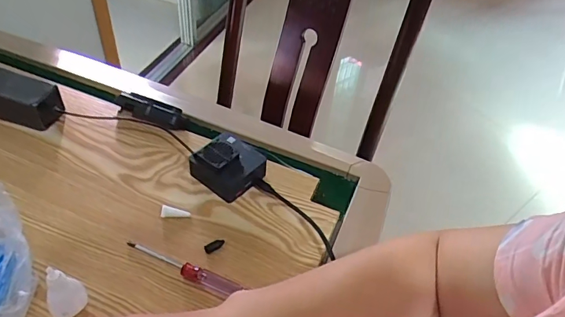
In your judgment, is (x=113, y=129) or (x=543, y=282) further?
(x=113, y=129)

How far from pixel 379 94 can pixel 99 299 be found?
179.3 centimetres

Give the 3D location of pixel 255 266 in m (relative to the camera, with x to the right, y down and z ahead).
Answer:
(-0.031, 0.123, 0.505)

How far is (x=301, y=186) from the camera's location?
1.948 feet

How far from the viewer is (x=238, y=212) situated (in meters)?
0.556

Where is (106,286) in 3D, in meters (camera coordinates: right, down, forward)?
(-0.187, 0.137, 0.475)

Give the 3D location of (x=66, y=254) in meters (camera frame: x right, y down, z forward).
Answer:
(-0.242, 0.107, 0.497)

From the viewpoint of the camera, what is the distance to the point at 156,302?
466mm

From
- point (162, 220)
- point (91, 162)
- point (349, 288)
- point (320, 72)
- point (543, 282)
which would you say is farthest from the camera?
point (320, 72)

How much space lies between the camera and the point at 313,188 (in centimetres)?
59.1

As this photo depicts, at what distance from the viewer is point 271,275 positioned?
1.641 ft

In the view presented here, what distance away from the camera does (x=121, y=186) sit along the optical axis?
1.865 ft

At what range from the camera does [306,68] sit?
1.012 m

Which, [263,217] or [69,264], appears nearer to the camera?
[69,264]

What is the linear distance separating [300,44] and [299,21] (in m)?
0.068

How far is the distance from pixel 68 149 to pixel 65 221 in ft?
0.401

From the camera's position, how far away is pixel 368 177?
0.623 meters

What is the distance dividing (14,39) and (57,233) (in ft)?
1.403

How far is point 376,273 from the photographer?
0.357 metres

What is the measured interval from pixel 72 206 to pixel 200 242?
0.166 meters

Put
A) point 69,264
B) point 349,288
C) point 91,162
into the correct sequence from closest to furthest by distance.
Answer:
point 349,288 → point 69,264 → point 91,162

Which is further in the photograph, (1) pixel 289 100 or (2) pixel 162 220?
(1) pixel 289 100

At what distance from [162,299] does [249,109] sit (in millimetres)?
1721
